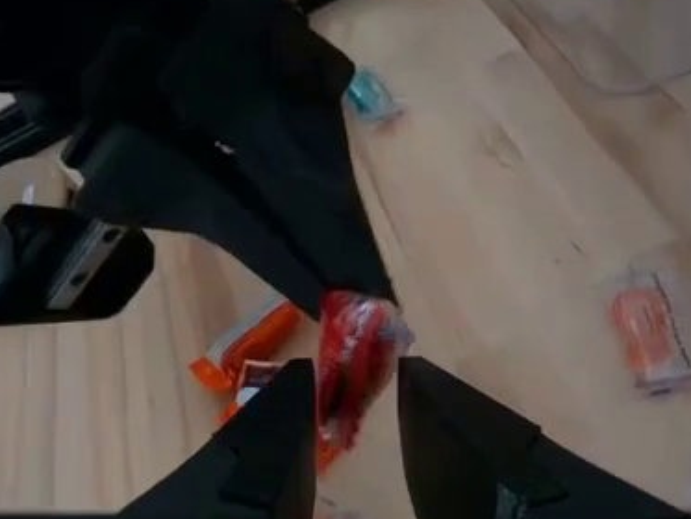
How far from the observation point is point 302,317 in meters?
0.370

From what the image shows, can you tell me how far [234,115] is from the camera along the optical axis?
0.140m

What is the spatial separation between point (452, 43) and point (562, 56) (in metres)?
0.083

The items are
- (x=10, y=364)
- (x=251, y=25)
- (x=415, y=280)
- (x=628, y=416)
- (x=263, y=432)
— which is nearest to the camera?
(x=263, y=432)

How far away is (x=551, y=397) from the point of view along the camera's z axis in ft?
0.992

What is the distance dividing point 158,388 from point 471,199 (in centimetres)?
23.2

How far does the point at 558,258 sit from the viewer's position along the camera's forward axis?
0.344m

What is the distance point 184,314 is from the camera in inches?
15.78

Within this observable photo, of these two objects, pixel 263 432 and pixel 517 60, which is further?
pixel 517 60

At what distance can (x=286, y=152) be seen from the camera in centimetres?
13.8

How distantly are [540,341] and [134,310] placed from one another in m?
0.269

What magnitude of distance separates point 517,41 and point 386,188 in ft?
0.499

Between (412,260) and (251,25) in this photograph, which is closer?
(251,25)

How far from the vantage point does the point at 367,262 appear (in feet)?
0.457

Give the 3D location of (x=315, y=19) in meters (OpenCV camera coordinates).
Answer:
(-0.028, -0.216, 0.547)

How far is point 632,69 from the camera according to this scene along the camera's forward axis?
40.4 centimetres

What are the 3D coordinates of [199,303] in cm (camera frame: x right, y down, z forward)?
(-10.1, 3.0, 40.3)

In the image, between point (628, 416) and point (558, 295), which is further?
point (558, 295)

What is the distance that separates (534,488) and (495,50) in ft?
1.433

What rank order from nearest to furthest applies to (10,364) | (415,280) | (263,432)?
(263,432), (415,280), (10,364)

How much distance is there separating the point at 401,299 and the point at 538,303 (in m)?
0.076

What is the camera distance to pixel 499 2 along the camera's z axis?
1.580 feet

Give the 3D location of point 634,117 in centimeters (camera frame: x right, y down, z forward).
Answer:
(17.5, -8.6, 38.3)
